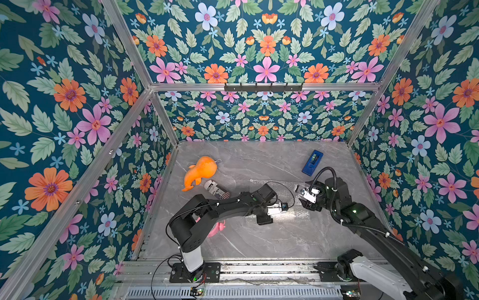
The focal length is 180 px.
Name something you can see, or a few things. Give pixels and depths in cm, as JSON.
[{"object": "blue rectangular box", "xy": [311, 165], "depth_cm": 104.1}]
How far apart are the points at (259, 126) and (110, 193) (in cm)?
82.7
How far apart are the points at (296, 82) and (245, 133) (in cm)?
44.6
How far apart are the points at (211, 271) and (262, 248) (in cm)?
23.3
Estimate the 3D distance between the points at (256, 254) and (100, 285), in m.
0.592
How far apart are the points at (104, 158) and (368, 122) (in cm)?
130.5
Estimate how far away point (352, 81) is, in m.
0.944
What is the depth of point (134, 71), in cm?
86.3
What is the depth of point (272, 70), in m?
0.894
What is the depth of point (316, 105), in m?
1.061
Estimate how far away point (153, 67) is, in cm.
87.9
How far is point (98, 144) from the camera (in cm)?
66.8
